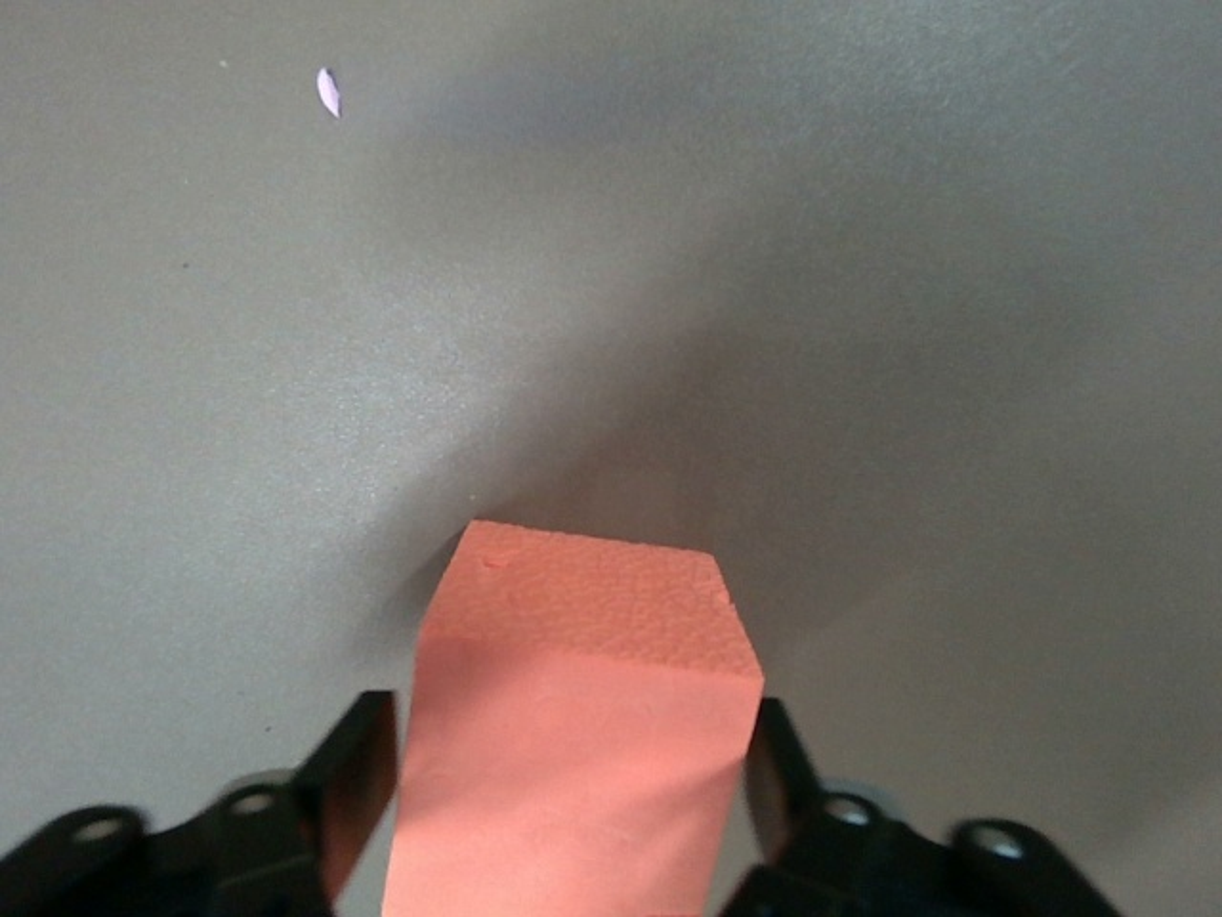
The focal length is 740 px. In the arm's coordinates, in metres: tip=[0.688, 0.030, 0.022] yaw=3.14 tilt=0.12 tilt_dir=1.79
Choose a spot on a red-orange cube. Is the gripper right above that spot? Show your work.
Red-orange cube: pixel (575, 738)
Going straight down, the gripper lands at: (570, 746)
Error right in the image ~ 0.003 m
Error up in the image ~ 0.022 m
Image right, in the arm's axes = (cos(yaw), sin(yaw)) = (cos(3.14), sin(3.14)) = (-1.000, 0.002)
Image up, in the arm's axes = (-sin(yaw), cos(yaw)) = (-0.002, -1.000)
Move = error right * image right + error up * image up = 0.003 * (-1.000, 0.002) + 0.022 * (-0.002, -1.000) = (-0.003, -0.022) m
New position = tip + move = (0.688, 0.030) + (-0.003, -0.022) = (0.685, 0.008) m
Distance to move = sqrt((-0.003)**2 + (-0.022)**2) = 0.022 m
Lined up (within 0.02 m)? 0.022 >= 0.02, so no
